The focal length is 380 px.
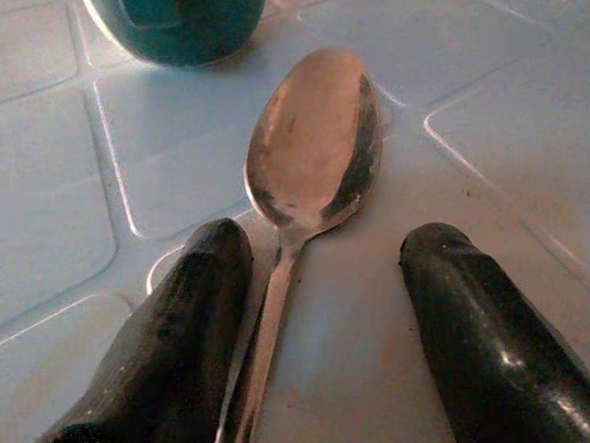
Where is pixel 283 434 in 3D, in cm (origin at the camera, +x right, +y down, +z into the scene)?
(-0.3, 4.5, 8.2)

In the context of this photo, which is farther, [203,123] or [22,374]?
[203,123]

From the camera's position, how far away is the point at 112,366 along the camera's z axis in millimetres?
60

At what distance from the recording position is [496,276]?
0.227 ft

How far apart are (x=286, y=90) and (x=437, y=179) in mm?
63

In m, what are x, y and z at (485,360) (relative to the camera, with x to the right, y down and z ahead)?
(0.032, 0.023, 0.064)

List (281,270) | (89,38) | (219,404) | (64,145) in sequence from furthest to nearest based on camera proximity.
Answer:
(89,38) → (64,145) → (281,270) → (219,404)

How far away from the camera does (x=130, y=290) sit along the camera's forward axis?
3.90 inches

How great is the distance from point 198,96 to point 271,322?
95mm

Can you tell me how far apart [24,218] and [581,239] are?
6.34 inches

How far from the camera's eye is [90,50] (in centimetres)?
17.0

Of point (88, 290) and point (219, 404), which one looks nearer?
point (219, 404)

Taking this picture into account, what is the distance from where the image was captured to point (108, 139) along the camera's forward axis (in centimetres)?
13.5

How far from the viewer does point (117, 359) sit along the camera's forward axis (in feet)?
0.201

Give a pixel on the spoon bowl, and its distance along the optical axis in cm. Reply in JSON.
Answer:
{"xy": [312, 136], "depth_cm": 12.5}

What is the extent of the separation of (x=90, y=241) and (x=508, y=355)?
0.106 metres

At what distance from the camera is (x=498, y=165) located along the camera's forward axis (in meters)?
0.123

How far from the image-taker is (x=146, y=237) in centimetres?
10.9
